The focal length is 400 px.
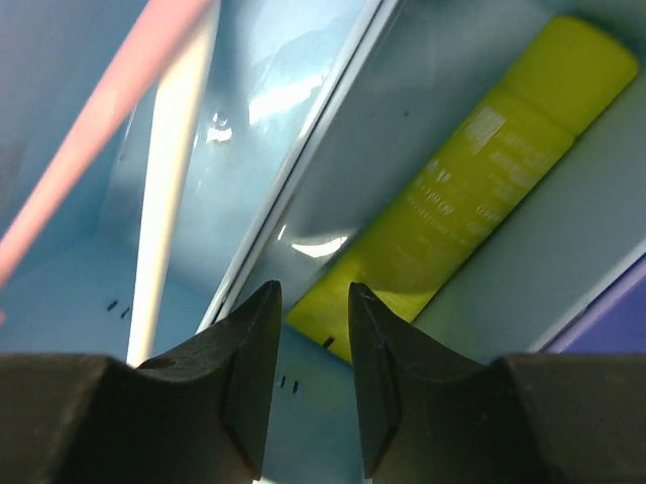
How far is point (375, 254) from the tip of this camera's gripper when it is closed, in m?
0.030

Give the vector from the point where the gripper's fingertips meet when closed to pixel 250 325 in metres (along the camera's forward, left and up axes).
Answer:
(-0.052, 0.014, -0.002)

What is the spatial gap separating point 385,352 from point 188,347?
0.041 meters

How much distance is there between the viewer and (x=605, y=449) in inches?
1.14

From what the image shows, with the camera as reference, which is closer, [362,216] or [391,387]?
[391,387]

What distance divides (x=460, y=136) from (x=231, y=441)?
0.120m

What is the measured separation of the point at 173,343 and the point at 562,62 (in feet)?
0.621

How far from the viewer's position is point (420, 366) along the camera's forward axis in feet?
0.232

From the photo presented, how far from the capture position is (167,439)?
4.9 centimetres

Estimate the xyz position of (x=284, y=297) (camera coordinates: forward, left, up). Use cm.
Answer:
(19.1, 1.8, -2.8)

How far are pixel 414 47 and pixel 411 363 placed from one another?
0.117 m

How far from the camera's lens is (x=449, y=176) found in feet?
0.467

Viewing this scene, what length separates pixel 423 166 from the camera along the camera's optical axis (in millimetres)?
148

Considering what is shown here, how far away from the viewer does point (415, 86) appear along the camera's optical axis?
0.483 ft

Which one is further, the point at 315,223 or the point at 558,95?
the point at 315,223

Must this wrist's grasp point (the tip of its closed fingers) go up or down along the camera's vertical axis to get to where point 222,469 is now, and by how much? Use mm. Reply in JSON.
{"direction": "down", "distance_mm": 23}

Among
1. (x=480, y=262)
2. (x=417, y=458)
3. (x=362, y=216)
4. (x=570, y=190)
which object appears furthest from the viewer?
(x=362, y=216)

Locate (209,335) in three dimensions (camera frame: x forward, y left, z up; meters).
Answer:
(0.092, 0.026, -0.022)

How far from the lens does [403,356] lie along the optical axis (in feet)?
0.255

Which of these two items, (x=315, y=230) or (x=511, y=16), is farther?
(x=315, y=230)

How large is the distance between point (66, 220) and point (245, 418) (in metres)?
0.152

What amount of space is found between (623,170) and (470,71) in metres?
0.062

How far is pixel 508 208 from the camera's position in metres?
0.142

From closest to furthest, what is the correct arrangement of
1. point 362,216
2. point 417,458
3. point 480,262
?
point 417,458, point 480,262, point 362,216

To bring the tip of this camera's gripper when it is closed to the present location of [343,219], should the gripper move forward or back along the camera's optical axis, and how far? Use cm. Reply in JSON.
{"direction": "forward", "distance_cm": 2.3}

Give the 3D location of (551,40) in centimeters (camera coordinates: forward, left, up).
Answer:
(12.4, -7.3, 6.3)

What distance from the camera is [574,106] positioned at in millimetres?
127
